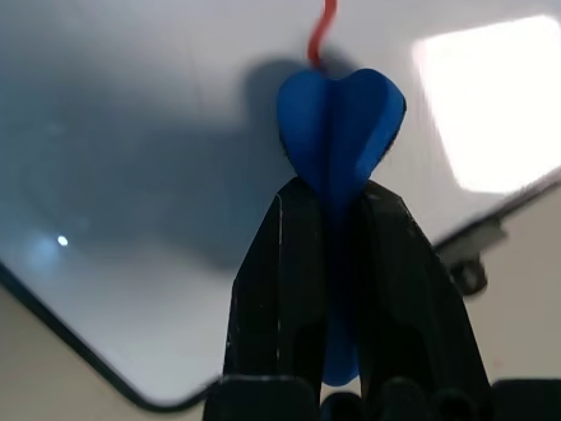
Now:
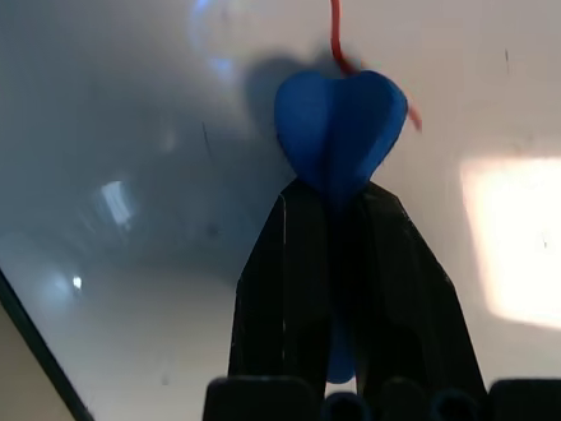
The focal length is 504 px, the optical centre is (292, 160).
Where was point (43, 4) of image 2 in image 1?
out of view
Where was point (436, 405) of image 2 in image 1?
on the gripper
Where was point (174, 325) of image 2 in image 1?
out of view
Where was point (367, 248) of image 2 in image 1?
on the gripper
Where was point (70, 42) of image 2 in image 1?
out of view
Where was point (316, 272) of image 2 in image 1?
on the gripper
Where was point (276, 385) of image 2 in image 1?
on the gripper
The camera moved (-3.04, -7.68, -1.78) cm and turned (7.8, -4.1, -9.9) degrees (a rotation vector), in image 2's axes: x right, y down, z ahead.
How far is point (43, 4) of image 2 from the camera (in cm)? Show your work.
Match in image 1: out of view, so can't triangulate
Estimated depth ≈ 12.7 cm
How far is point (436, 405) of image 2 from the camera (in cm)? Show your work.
Match in image 1: it moves with the camera, so can't triangulate
Estimated depth ≈ 6.2 cm
